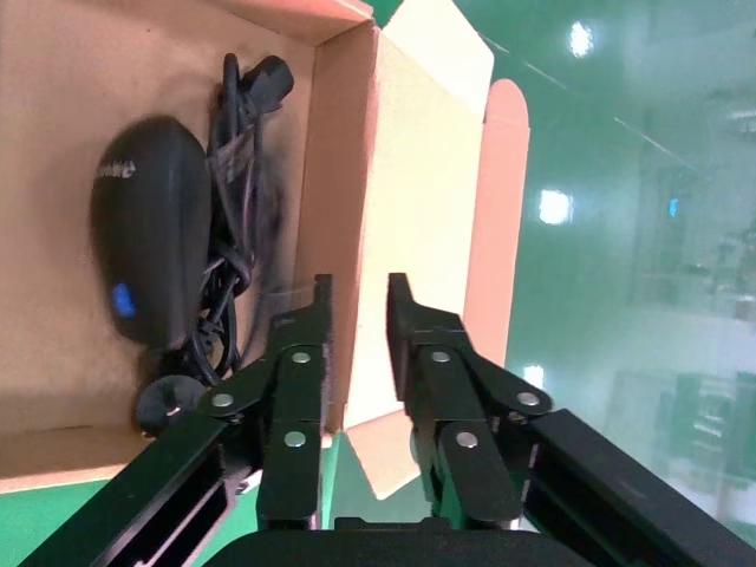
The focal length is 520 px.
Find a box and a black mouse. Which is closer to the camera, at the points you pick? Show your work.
Box: at (84, 65), depth ≈ 23.5 cm
Black mouse: at (150, 206), depth ≈ 20.6 cm
Depths: 20.6 < 23.5
Closer: black mouse
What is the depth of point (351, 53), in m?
0.29
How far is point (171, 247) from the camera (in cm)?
21.2
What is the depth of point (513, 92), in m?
0.43
